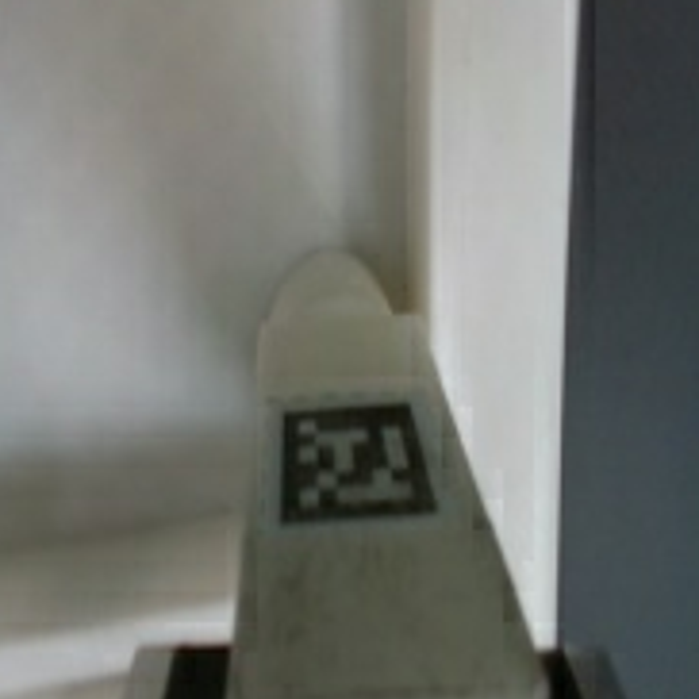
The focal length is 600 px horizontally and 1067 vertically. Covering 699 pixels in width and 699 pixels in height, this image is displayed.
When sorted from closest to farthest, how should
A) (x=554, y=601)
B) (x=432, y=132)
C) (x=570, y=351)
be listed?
1. (x=432, y=132)
2. (x=554, y=601)
3. (x=570, y=351)

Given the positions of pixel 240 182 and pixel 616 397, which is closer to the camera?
pixel 240 182

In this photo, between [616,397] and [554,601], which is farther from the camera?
[616,397]

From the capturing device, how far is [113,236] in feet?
0.448

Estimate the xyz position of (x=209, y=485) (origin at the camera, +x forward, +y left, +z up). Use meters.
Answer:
(0.148, 0.035, -0.019)

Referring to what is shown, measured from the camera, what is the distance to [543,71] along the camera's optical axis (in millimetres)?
114

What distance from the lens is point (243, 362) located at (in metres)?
0.144

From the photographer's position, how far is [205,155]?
0.446ft

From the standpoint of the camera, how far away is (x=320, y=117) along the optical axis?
13.7 centimetres

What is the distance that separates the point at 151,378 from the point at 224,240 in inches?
1.03

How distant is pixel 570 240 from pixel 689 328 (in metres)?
0.035

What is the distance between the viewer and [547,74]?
114 mm

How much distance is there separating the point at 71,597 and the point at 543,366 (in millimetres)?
105

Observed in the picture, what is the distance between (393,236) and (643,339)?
66 mm

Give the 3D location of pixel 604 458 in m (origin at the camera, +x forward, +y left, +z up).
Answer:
(0.161, -0.066, -0.016)

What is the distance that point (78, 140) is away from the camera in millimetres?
133

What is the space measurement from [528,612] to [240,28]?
0.313ft

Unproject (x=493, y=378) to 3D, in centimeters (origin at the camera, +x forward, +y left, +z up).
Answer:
(12.4, -2.9, -0.3)

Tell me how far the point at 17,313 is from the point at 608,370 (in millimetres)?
144

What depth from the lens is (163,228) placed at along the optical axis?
0.451ft

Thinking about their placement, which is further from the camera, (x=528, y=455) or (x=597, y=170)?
(x=597, y=170)

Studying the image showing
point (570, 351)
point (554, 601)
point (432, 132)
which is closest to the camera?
point (432, 132)

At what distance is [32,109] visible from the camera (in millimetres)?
131
